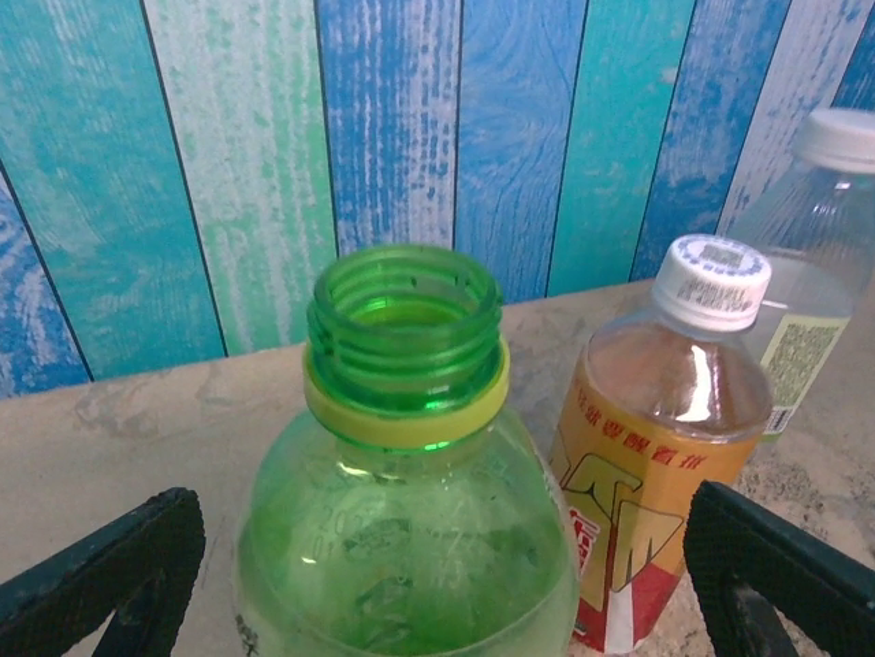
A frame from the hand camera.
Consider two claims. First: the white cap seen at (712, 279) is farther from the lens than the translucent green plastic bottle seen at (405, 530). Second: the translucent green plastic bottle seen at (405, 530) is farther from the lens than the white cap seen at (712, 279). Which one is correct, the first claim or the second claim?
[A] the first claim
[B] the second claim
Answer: A
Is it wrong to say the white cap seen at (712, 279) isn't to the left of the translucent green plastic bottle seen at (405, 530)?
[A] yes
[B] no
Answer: B
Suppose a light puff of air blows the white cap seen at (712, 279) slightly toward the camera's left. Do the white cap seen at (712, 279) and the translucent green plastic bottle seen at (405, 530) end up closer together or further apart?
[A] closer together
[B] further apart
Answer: A
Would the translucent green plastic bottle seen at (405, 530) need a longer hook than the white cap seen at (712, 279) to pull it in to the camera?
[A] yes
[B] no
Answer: B
